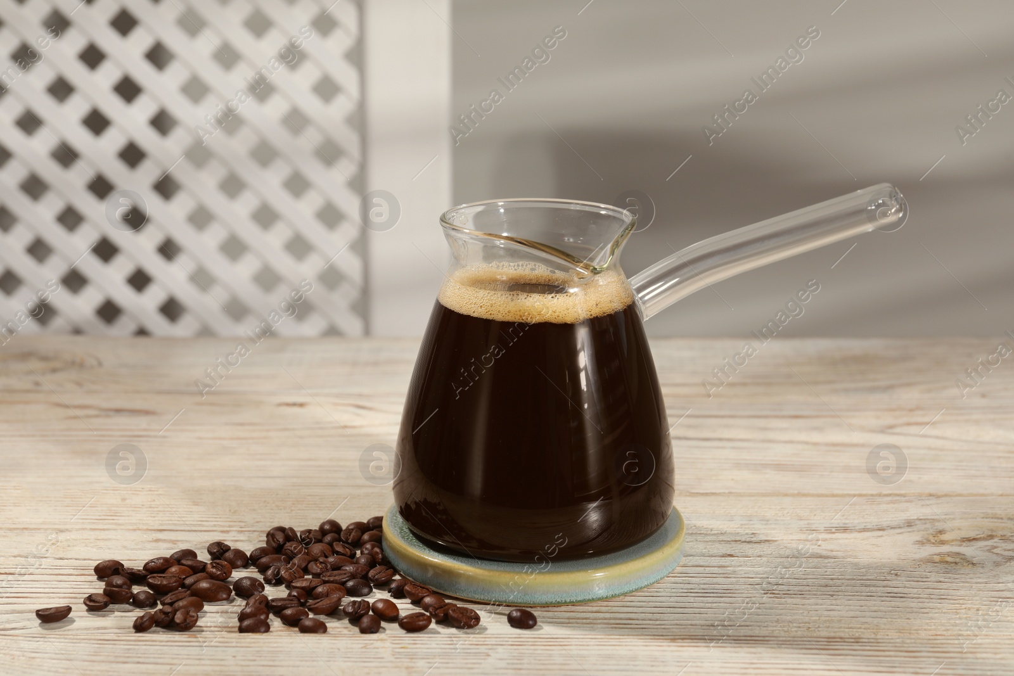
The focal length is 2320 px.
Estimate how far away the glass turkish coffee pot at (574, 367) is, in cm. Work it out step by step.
Edges: (441, 216), (903, 216)
Physical size ≈ 14.7 cm
Size in the image = 903 − 441 = 462 px
Distance from the camera = focal length × physical size / size in the image = 2320 × 14.7 / 462 = 73.8 cm
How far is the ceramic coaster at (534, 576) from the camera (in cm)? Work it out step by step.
Edges: (383, 548), (684, 552)
Physical size ≈ 9.6 cm
Size in the image = √((684 − 383)² + (552 − 548)²) = 301 px
Distance from the camera = focal length × physical size / size in the image = 2320 × 9.6 / 301 = 74.0 cm
